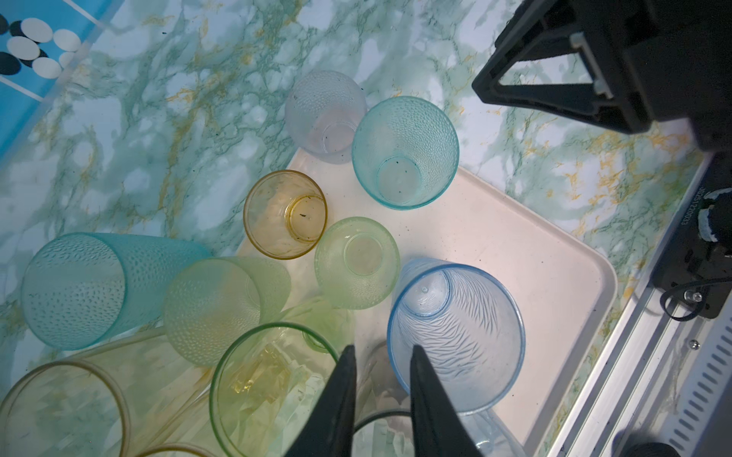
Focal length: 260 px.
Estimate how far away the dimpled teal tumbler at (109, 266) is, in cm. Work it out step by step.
Physical size: about 7.2 cm
Edge pixels: (96, 233), (133, 327)
Size in pixels = sqrt((133 - 96)^2 + (327 - 233)^2) = 101 px
Depth = focal length * physical size / size in pixels = 260 * 7.2 / 101 = 18.5 cm
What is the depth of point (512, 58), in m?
0.12
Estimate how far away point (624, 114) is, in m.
0.10
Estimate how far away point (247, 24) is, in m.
0.32
